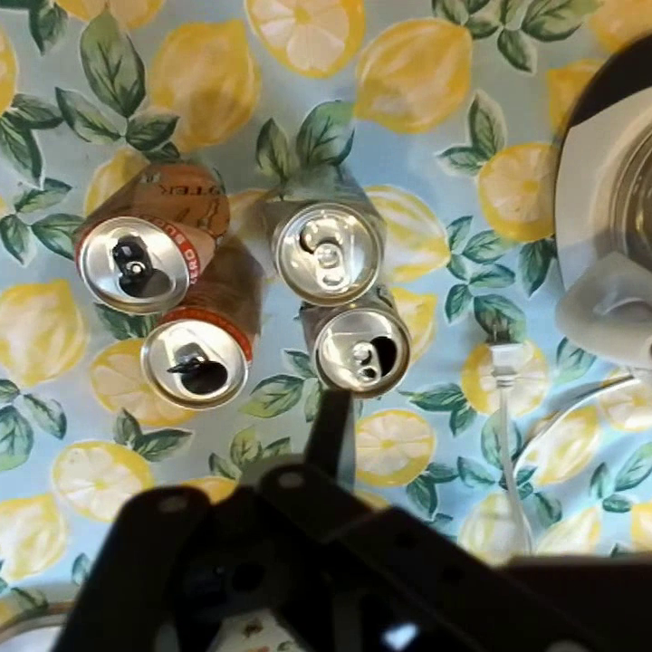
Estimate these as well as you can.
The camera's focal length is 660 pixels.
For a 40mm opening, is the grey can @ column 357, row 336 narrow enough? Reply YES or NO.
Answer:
NO
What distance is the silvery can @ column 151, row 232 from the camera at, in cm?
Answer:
The depth is 33.1cm.
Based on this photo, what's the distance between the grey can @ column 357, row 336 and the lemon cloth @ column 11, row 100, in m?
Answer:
Around 0.282m.
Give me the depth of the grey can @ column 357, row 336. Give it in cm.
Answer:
Depth: 35.8cm.
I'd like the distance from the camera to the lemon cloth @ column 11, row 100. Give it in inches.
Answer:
Estimated at 16.8in.
